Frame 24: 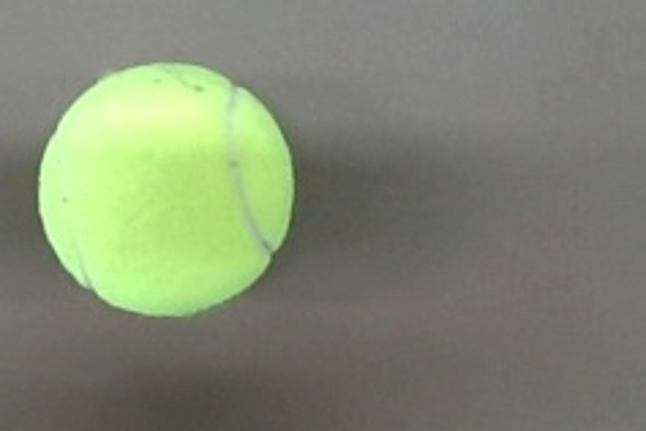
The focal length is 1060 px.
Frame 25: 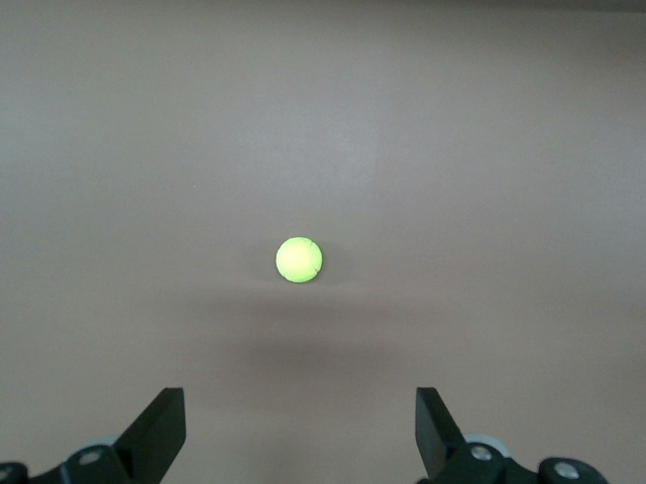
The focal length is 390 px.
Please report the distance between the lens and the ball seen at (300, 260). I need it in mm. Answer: 550 mm
